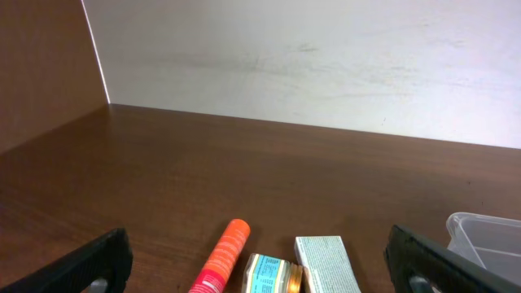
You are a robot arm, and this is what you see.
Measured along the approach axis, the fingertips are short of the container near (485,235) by 14 cm.
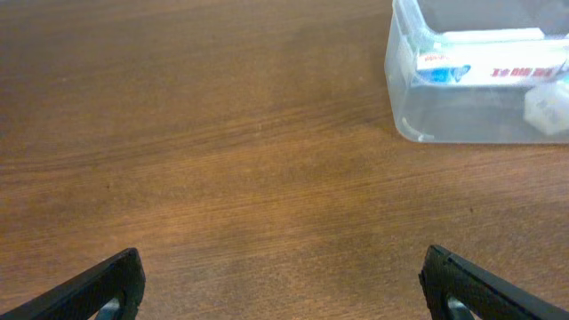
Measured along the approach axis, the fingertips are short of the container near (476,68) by 18 cm.
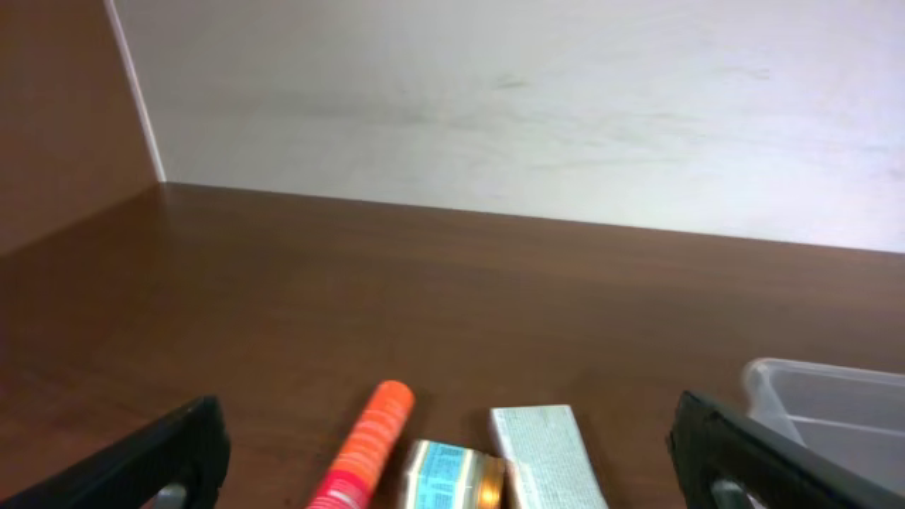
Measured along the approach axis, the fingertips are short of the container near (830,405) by 15 cm.
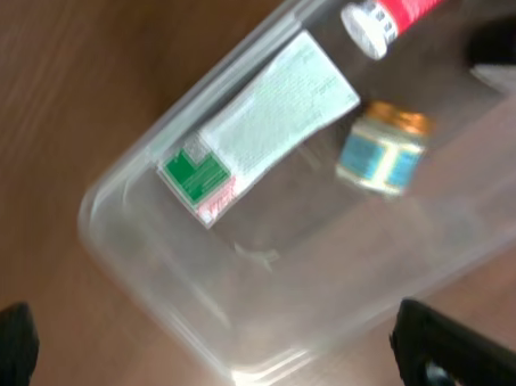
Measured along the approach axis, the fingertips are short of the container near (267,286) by 15 cm.
